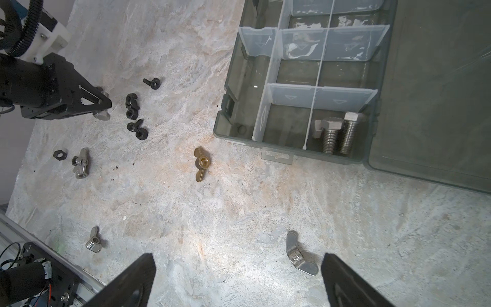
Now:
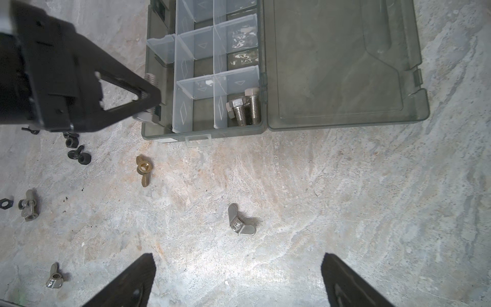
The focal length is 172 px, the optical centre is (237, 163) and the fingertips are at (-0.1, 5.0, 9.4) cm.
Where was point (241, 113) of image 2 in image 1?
[333, 138]
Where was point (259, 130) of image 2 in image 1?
[348, 162]
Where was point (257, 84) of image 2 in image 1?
[361, 109]
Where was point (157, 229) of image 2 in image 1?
[202, 229]
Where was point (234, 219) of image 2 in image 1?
[293, 249]
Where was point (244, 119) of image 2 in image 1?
[333, 145]
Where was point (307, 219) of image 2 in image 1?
[381, 278]
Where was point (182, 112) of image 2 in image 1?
[262, 118]
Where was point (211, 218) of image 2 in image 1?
[264, 238]
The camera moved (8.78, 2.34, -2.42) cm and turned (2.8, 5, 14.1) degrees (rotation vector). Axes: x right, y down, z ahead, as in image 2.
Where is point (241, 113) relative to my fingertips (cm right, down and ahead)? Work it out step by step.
In image 1: (333, 138)
Lens distortion: small
Without the rotation = (333, 138) rotated by (-2.8, -5, -14.1) degrees = (306, 128)
Disparity in x = 306 − 241 = 65 px
Pixels from centre = 306 − 237 = 69 px
Depth = (focal length × move right − pixels from centre × move ahead) ÷ disparity = (172 × 8.78 − 69 × (-2.42)) ÷ 65 = (1510.16 − (-166.98)) ÷ 65 = 1677.14 ÷ 65 = 25.8 cm
Right of the camera ≈ 0.6 cm
Down from the camera ≈ -7.0 cm
Offset = (right, down, depth) − fingertips = (0.6, -7.0, 25.8) − (-0.1, 5.0, 9.4) = (0.7, -12.0, 16.4) cm
Between the fingers? no
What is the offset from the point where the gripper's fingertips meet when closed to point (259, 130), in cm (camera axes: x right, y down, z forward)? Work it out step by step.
In image 1: (348, 162)
Lens distortion: small
Without the rotation = (348, 162) rotated by (-2.8, -5, -14.1) degrees = (325, 146)
Disparity in x = 325 − 259 = 66 px
Pixels from centre = 325 − 237 = 88 px
Depth = (focal length × move right − pixels from centre × move ahead) ÷ disparity = (172 × 8.78 − 88 × (-2.42)) ÷ 66 = (1510.16 − (-212.96)) ÷ 66 = 1723.12 ÷ 66 = 26.1 cm
Right of the camera ≈ 3.3 cm
Down from the camera ≈ -4.7 cm
Offset = (right, down, depth) − fingertips = (3.3, -4.7, 26.1) − (-0.1, 5.0, 9.4) = (3.4, -9.7, 16.7) cm
Between the fingers? no
